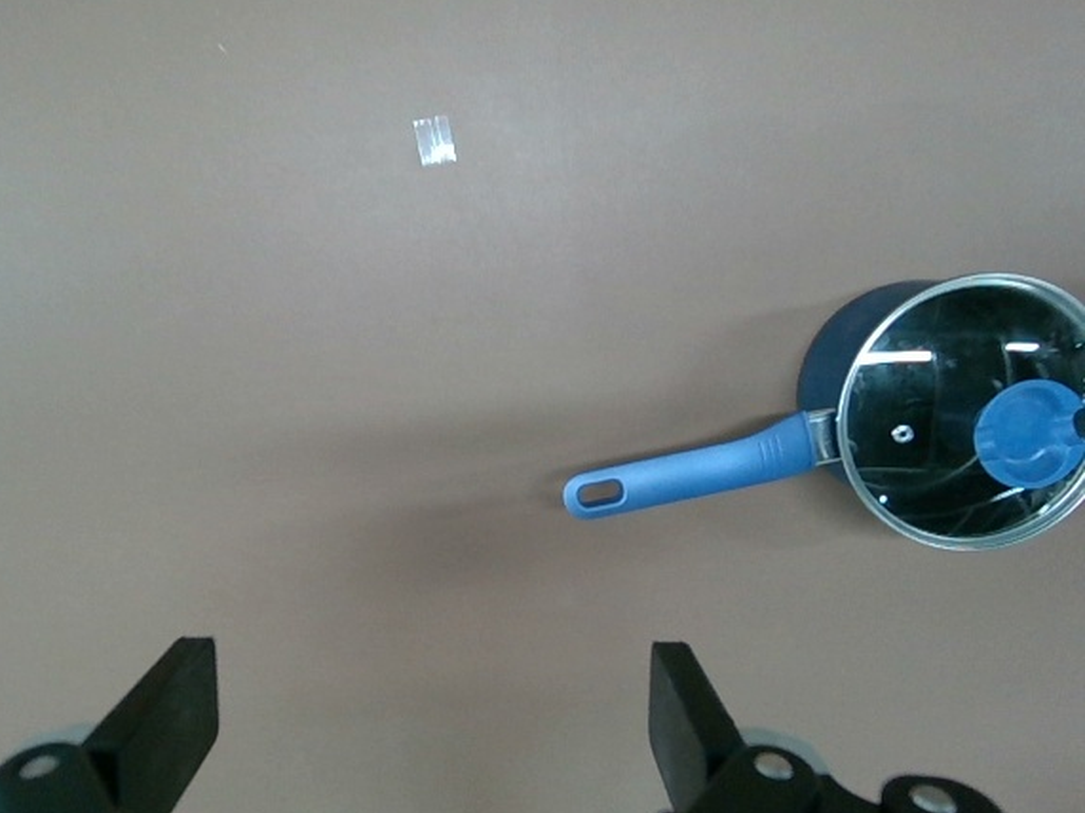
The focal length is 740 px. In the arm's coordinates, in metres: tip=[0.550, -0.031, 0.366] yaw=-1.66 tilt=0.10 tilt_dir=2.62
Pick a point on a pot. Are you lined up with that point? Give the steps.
Pot: pixel (939, 388)
Where the gripper would land: (489, 372)
Error right in the picture ≈ 0.274 m
Error up in the picture ≈ 0.001 m
Picture right, in the arm's axes = (cos(yaw), sin(yaw)) = (cos(-1.66), sin(-1.66)) = (-0.089, -0.996)
Picture up, in the arm's axes = (-sin(yaw), cos(yaw)) = (0.996, -0.089)
Move = error right · picture right + error up · picture up = 0.274 · (-0.089, -0.996) + 0.001 · (0.996, -0.089) = (-0.023, -0.273) m
New position = tip + move = (0.550, -0.031) + (-0.023, -0.273) = (0.527, -0.304) m
Length of the move = √((-0.023)² + (-0.273)²) = 0.274 m
Lined up (within 0.02 m)? 0.274 ≥ 0.02, so no
